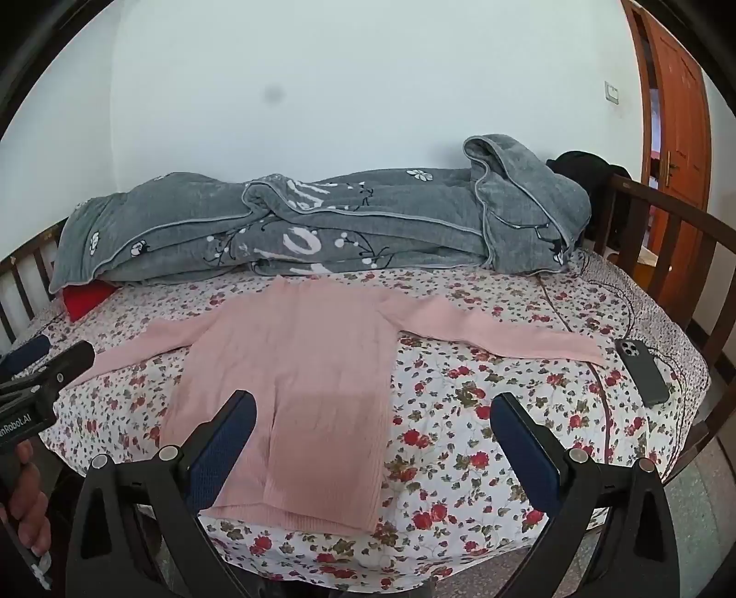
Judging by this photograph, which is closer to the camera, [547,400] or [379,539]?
[379,539]

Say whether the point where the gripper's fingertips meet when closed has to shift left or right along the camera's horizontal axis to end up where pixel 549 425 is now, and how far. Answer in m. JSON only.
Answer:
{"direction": "right", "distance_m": 0.211}

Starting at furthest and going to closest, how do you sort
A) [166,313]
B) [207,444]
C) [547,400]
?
[166,313]
[547,400]
[207,444]

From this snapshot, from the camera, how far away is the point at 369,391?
1.148 ft

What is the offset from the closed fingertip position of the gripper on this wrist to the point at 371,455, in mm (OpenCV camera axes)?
(-4, 117, 150)

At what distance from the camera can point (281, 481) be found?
259mm

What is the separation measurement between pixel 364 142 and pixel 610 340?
89.5cm

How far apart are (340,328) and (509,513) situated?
1.249 feet

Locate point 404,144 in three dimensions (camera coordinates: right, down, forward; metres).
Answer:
(0.103, -0.569, 0.837)

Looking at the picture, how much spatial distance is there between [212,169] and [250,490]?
1.040 metres

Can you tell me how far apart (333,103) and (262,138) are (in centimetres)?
26.9

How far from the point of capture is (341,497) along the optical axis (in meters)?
0.251

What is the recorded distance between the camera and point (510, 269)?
63.9cm

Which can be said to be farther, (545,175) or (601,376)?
(545,175)

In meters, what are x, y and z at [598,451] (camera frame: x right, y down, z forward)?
(0.278, 0.172, 0.237)

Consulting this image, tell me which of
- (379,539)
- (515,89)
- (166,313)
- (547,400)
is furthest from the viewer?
(515,89)

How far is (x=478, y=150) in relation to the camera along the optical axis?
642mm

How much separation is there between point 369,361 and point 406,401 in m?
0.090

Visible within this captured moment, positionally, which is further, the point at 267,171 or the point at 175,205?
the point at 267,171

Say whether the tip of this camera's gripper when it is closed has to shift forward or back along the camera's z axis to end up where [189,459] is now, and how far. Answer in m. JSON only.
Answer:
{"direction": "back", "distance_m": 0.066}

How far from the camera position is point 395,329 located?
46.7cm

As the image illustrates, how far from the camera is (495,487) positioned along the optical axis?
24.0cm

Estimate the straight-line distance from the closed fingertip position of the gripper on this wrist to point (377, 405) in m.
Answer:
0.214

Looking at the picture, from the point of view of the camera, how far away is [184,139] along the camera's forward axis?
0.746 m

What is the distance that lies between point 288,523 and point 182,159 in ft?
3.868

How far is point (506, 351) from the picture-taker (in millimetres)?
397

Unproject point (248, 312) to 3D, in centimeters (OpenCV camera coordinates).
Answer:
(-26.0, -0.1, 54.8)
